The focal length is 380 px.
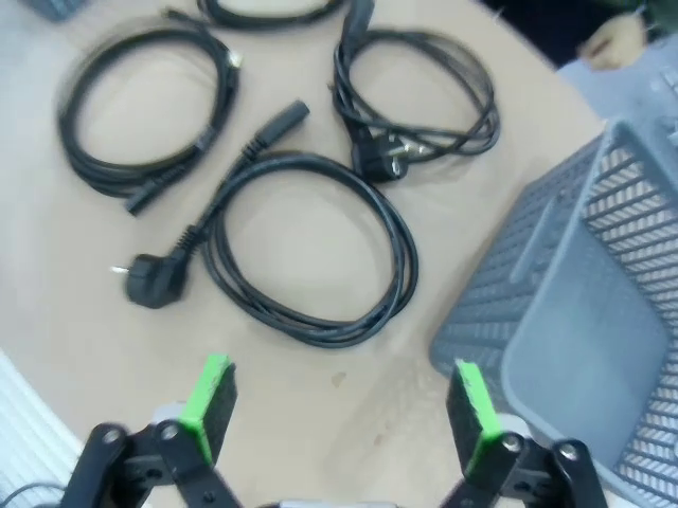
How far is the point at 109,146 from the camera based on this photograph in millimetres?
274

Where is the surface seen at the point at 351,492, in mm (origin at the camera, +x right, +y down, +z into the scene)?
(9, 184, 269)

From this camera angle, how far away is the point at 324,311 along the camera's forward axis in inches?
11.25

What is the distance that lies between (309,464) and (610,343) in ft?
1.032

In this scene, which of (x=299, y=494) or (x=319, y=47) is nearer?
(x=299, y=494)

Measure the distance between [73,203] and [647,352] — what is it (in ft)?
1.952

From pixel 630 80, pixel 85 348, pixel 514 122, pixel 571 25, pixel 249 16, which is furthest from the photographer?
pixel 630 80

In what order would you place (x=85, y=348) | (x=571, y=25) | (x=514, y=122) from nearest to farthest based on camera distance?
(x=85, y=348), (x=514, y=122), (x=571, y=25)

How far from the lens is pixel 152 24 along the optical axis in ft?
0.964

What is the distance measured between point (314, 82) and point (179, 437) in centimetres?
30.1

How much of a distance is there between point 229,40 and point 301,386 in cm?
30.7

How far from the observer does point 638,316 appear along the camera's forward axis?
0.331 meters

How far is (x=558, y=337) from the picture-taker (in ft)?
1.020

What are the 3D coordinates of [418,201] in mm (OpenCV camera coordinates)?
(65, -50, 310)

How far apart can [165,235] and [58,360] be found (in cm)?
14.1

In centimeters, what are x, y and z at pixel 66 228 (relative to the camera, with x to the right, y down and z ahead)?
(-22.6, -2.9, 26.0)

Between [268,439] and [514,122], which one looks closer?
[268,439]

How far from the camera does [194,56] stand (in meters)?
0.295

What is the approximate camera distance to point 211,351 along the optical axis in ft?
0.882

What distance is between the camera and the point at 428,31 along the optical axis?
33.8 centimetres

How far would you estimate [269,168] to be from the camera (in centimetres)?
28.3

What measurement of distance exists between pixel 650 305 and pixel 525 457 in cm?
40.0

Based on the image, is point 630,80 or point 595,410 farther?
point 630,80
